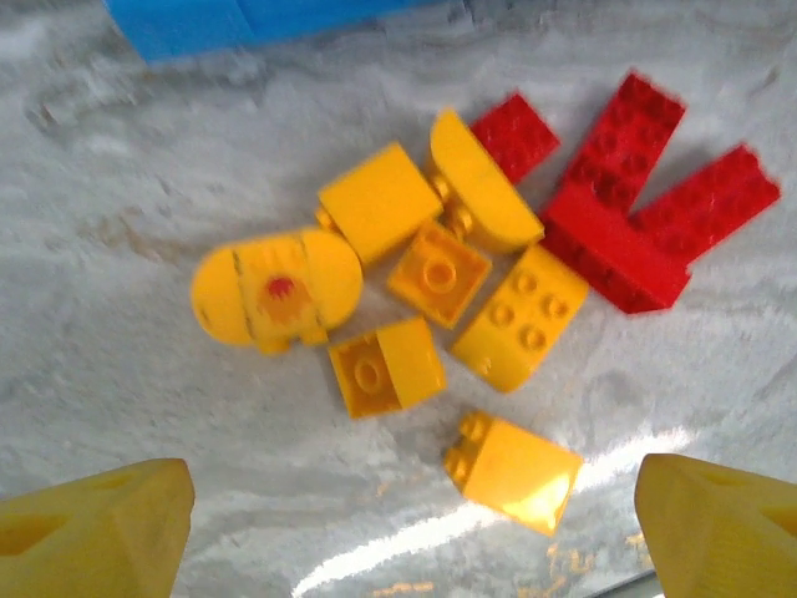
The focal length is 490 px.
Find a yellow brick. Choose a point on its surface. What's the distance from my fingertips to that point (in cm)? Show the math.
Where the fingertips would meet: at (411, 483), depth ≈ 9.3 cm
Yellow brick: at (516, 329), depth ≈ 20.0 cm
Ahead = object depth - fingertip depth = 20.0 - 9.3 = 10.7 cm
Right of the fingertips ≈ 4.4 cm
Down from the fingertips ≈ -2.3 cm
Distance = sqrt(ahead^2 + right^2 + down^2) = sqrt(10.7^2 + 4.4^2 + (-2.3)^2) = 11.8 cm
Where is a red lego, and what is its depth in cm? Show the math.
Position in the image: (513, 133)
Opposite edges: (492, 109), (537, 163)
Apparent span = sqrt((537 - 492)^2 + (163 - 109)^2) = 70 px
Physical span ≈ 3.1 cm
Distance = focal length * physical span / apparent span = 490 * 3.1 / 70 = 21.7 cm
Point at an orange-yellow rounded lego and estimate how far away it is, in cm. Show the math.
Position in the image: (267, 292)
Opposite edges: (194, 309), (362, 276)
Apparent span = sqrt((362 - 194)^2 + (309 - 276)^2) = 171 px
Physical span ≈ 6.2 cm
Distance = focal length * physical span / apparent span = 490 * 6.2 / 171 = 17.8 cm
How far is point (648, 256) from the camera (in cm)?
19.6
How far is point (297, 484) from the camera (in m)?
0.205
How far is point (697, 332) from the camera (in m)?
0.227
